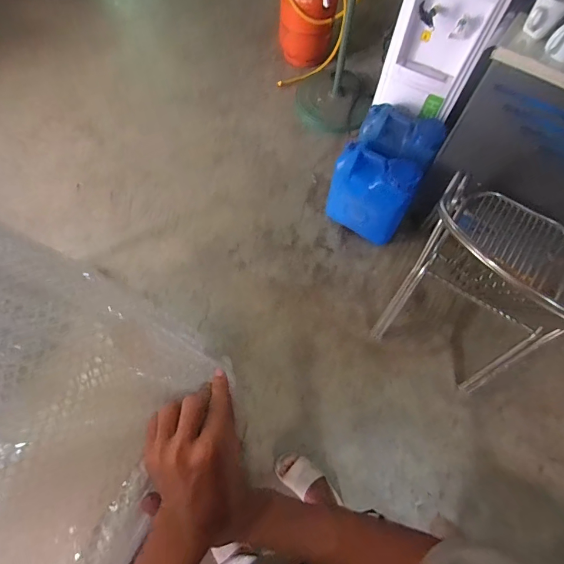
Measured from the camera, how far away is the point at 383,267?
1.740 m

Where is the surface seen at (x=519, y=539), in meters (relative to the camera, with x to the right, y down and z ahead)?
(0.820, 0.884, 1.299)

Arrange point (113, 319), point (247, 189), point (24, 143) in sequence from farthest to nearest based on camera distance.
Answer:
1. point (24, 143)
2. point (247, 189)
3. point (113, 319)

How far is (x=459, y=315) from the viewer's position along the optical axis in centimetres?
163.6

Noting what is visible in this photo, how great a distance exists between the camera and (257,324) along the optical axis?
1.600 m

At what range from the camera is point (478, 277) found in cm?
123.6

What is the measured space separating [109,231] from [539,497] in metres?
2.081

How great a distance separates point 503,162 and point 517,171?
0.073m

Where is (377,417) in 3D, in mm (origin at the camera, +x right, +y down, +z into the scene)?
(378, 530, 1468)

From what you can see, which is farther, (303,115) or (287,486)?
(303,115)

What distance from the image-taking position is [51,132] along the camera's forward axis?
2171mm

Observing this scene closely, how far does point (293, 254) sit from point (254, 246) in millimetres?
193

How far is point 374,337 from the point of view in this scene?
5.163ft

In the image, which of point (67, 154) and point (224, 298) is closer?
point (224, 298)

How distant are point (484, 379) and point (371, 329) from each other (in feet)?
1.550

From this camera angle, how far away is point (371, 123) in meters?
1.537

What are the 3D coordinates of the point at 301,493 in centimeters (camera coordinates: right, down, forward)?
(7.1, 73.9, 131.8)

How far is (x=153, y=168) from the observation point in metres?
2.009

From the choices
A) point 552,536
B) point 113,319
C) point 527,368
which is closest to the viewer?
point 113,319

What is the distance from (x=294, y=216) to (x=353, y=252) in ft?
1.109

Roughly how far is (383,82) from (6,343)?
1714mm

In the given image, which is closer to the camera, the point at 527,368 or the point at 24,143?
the point at 527,368

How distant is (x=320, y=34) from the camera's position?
2217mm
